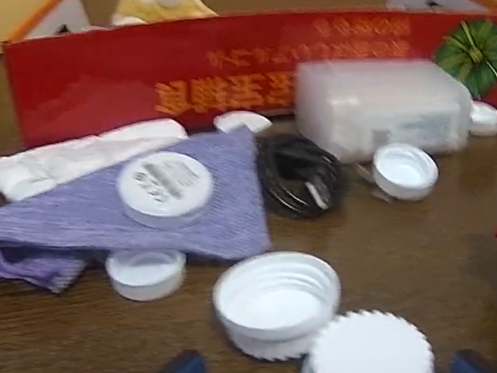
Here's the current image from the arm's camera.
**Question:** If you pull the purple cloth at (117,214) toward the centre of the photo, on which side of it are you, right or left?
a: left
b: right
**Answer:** b: right

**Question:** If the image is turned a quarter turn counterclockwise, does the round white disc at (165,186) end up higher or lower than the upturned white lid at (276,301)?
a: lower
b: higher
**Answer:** a: lower

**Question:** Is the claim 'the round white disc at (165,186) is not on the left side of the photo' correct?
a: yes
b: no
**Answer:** b: no

